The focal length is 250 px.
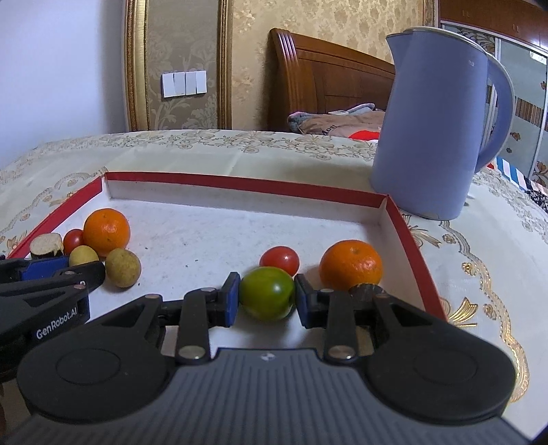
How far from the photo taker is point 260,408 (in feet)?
0.130

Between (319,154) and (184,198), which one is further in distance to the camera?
(319,154)

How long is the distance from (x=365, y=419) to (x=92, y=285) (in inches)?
7.18

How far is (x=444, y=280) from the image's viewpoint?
181 mm

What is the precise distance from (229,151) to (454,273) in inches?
14.52

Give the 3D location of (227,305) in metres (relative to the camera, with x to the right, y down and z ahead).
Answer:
(-0.016, 0.036, 0.098)

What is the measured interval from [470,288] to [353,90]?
143.9cm

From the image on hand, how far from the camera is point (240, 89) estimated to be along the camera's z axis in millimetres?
1004

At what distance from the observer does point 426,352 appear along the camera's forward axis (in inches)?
1.93

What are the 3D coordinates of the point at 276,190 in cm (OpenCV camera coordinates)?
(1.0, -2.5, 24.6)

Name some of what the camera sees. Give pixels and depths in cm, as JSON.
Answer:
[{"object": "green tomato", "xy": [267, 293], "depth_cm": 13.7}, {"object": "floral tablecloth", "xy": [206, 154], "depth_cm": 40.1}, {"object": "smaller orange", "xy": [350, 264], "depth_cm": 15.7}, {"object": "pale blue kettle", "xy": [432, 137], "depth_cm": 23.9}, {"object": "tray", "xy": [401, 229], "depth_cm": 19.6}]

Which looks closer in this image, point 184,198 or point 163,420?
point 163,420

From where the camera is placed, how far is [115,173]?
25.6 centimetres

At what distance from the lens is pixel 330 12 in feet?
3.541

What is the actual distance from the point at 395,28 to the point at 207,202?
224.3 cm

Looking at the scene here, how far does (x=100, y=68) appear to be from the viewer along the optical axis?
0.655 metres

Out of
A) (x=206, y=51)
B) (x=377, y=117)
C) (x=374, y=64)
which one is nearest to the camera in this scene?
(x=206, y=51)

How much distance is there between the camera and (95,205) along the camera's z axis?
0.801ft
